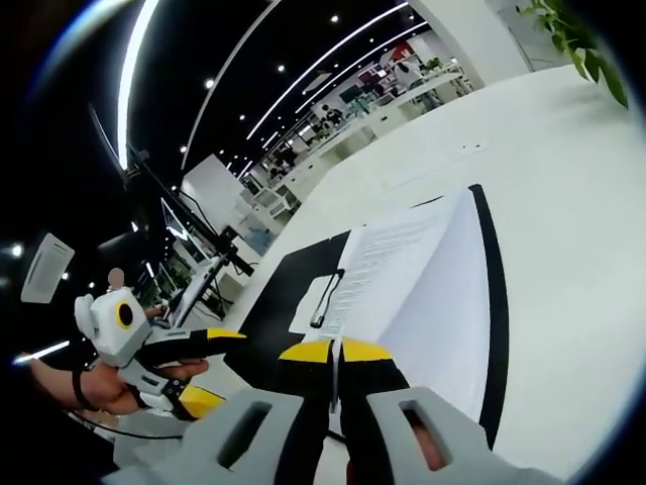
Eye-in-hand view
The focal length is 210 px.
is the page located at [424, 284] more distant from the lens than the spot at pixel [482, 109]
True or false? False.
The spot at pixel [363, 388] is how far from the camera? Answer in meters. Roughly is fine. Approx. 0.06 m.
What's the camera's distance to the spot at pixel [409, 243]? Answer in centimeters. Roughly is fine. Approx. 25 cm.
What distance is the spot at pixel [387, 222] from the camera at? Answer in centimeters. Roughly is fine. Approx. 32 cm.
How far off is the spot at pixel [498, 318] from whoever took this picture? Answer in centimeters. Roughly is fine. Approx. 12 cm.
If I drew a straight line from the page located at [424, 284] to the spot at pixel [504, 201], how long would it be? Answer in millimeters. Approx. 147 mm.
